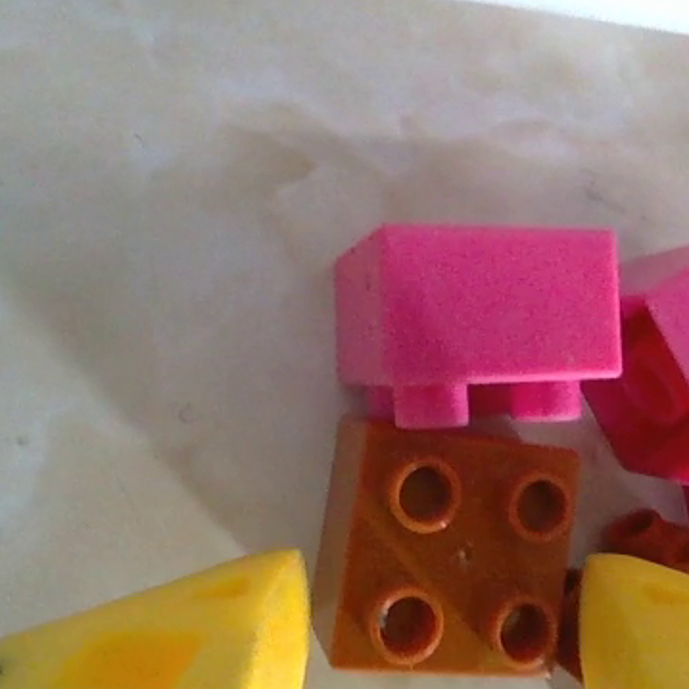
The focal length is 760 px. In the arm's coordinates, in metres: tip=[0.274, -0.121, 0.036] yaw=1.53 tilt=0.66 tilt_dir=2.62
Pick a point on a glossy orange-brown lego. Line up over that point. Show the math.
Glossy orange-brown lego: pixel (444, 547)
Spot straight below the gripper: (436, 585)
Error right in the image: about 0.001 m
Error up in the image: about 0.005 m
Image right, in the arm's axes = (cos(yaw), sin(yaw)) = (cos(1.53), sin(1.53)) = (0.041, 0.999)
Image up, in the arm's axes = (-sin(yaw), cos(yaw)) = (-0.999, 0.041)
Move = error right * image right + error up * image up = 0.001 * (0.041, 0.999) + 0.005 * (-0.999, 0.041) = (-0.005, 0.001) m
Goal = tip + move = (0.274, -0.121) + (-0.005, 0.001) = (0.269, -0.120) m
Distance to move = sqrt((-0.005)^2 + 0.001^2) = 0.005 m
Lined up before the move (within 0.02 m)? 0.005 < 0.02, so yes
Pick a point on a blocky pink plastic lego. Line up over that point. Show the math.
Blocky pink plastic lego: pixel (486, 319)
Spot straight below the gripper: (436, 585)
Error right in the image: about 0.002 m
Error up in the image: about 0.033 m
Image right, in the arm's axes = (cos(yaw), sin(yaw)) = (cos(1.53), sin(1.53)) = (0.041, 0.999)
Image up, in the arm's axes = (-sin(yaw), cos(yaw)) = (-0.999, 0.041)
Move = error right * image right + error up * image up = 0.002 * (0.041, 0.999) + 0.033 * (-0.999, 0.041) = (-0.033, 0.003) m
Goal = tip + move = (0.274, -0.121) + (-0.033, 0.003) = (0.241, -0.118) m
Distance to move = sqrt((-0.033)^2 + 0.003^2) = 0.033 m
Lined up before the move (within 0.02 m)? 0.033 >= 0.02, so no
